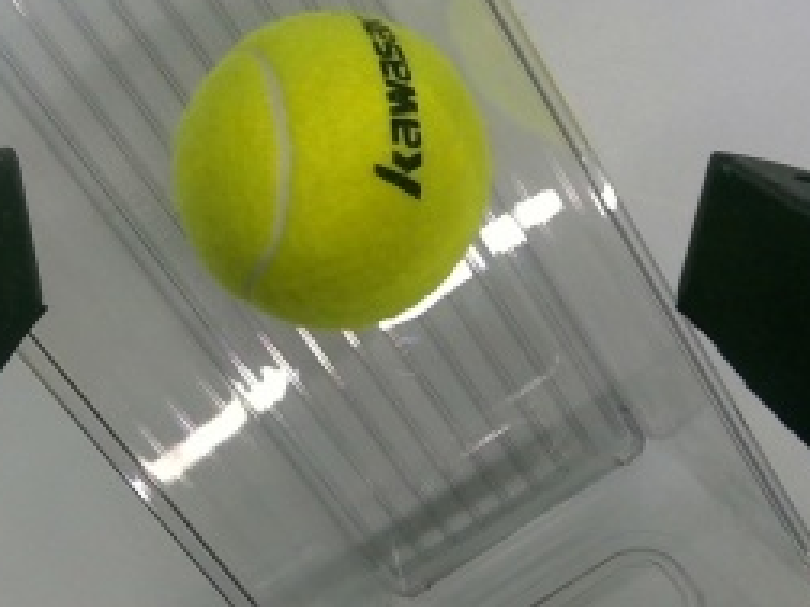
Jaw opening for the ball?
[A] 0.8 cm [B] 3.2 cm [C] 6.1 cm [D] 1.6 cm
C
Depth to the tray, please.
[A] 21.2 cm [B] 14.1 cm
A
